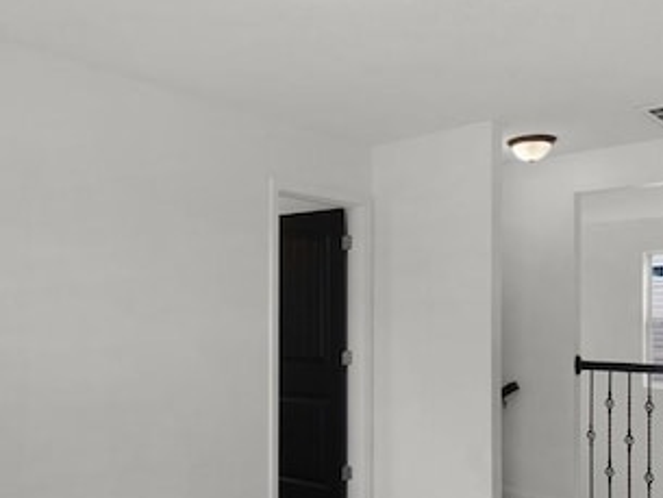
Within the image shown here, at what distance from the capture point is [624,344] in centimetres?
804

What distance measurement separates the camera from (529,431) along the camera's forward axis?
16.7 feet

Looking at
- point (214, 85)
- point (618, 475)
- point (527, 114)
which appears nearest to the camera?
point (214, 85)

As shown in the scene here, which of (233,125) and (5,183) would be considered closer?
(5,183)

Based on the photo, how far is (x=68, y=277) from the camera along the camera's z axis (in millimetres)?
2874

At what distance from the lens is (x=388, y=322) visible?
446cm

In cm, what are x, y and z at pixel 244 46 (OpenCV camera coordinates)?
(-37, -84, 291)

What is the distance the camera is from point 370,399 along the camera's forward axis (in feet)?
14.6

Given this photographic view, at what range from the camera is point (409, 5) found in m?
2.61

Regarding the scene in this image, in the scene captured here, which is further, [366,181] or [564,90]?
[366,181]

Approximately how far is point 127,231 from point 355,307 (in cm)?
185

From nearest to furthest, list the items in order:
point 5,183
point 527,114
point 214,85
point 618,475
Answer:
point 5,183 → point 214,85 → point 527,114 → point 618,475

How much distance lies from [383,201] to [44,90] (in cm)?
233

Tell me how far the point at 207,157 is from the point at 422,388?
1945 mm

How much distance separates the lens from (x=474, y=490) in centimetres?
396

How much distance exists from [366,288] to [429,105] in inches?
50.1

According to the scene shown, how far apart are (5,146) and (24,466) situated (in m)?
1.33

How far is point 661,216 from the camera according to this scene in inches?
313

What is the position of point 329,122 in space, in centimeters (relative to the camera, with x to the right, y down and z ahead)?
(-3, -72, 405)

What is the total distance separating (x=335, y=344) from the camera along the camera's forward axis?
453 cm

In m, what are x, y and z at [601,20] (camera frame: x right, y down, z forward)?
(1.01, -0.86, 2.82)

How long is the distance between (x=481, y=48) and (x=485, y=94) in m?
0.62

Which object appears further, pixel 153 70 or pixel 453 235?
pixel 453 235
